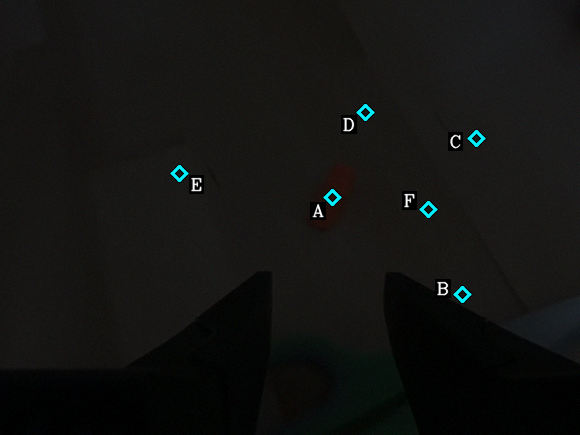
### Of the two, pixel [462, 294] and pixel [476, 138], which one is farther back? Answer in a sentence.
Given pixel [462, 294] and pixel [476, 138], the farther one from the lens is pixel [476, 138].

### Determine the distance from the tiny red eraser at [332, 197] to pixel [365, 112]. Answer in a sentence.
The distance from the tiny red eraser at [332, 197] to pixel [365, 112] is 4.9 cm.

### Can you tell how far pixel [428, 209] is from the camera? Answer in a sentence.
From the viewpoint of this photo, pixel [428, 209] is 14.8 cm away.

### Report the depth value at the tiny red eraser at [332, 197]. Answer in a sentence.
The distance from the camera to the tiny red eraser at [332, 197] comes out to 14.3 cm.

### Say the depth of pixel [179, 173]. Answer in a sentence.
The picture puts pixel [179, 173] at a depth of 15.4 cm.

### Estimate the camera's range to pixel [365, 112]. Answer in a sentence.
The distance between the lens and pixel [365, 112] is 16.9 cm.

